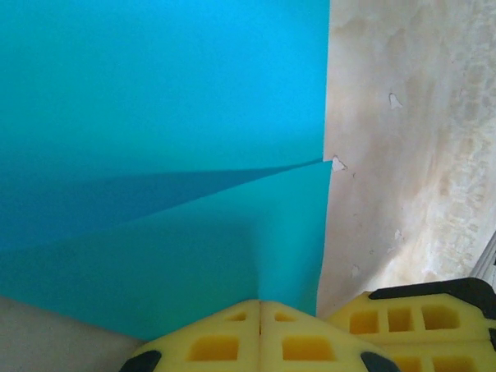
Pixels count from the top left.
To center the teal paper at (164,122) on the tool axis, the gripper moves 1.9 cm left and 5.7 cm up.
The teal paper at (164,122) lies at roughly 6.5 cm from the camera.
